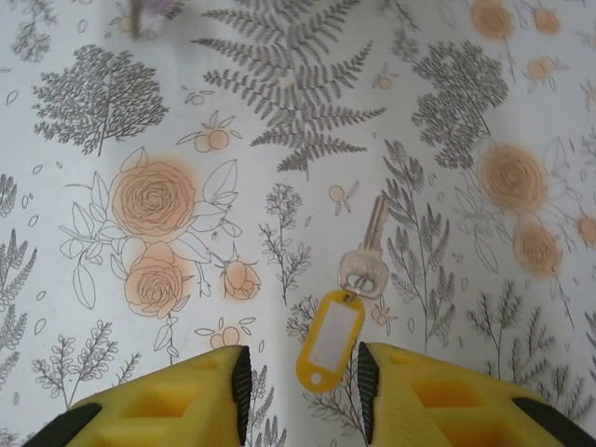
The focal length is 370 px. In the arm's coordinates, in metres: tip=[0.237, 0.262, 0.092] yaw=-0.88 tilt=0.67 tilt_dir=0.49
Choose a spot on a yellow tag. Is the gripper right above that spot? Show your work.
Yellow tag: at (336, 326)
Going straight down, the gripper lands at: (276, 336)
Offset right in the picture ≈ 0.029 m
Offset up in the picture ≈ 0.005 m
Picture right, in the arm's axes = (cos(yaw), sin(yaw)) = (cos(-0.88), sin(-0.88)) = (0.637, -0.771)
Picture up, in the arm's axes = (-sin(yaw), cos(yaw)) = (0.771, 0.637)
Move = offset right × picture right + offset up × picture up = 0.029 × (0.637, -0.771) + 0.005 × (0.771, 0.637) = (0.022, -0.019) m
Target = tip + move = (0.237, 0.262) + (0.022, -0.019) = (0.259, 0.243) m
Length of the move = √(0.022² + (-0.019)²) = 0.029 m
Lined up (within 0.02 m)? 0.029 ≥ 0.02, so no
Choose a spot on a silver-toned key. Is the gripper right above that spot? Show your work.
Silver-toned key: at (363, 269)
Going straight down, the gripper lands at: (276, 336)
Offset right in the picture ≈ 0.043 m
Offset up in the picture ≈ 0.032 m
Picture right, in the arm's axes = (cos(yaw), sin(yaw)) = (cos(-0.88), sin(-0.88)) = (0.637, -0.771)
Picture up, in the arm's axes = (-sin(yaw), cos(yaw)) = (0.771, 0.637)
Move = offset right × picture right + offset up × picture up = 0.043 × (0.637, -0.771) + 0.032 × (0.771, 0.637) = (0.052, -0.013) m
Target = tip + move = (0.237, 0.262) + (0.052, -0.013) = (0.289, 0.249) m
Length of the move = √(0.052² + (-0.013)²) = 0.054 m
Lined up (within 0.02 m)? 0.054 ≥ 0.02, so no
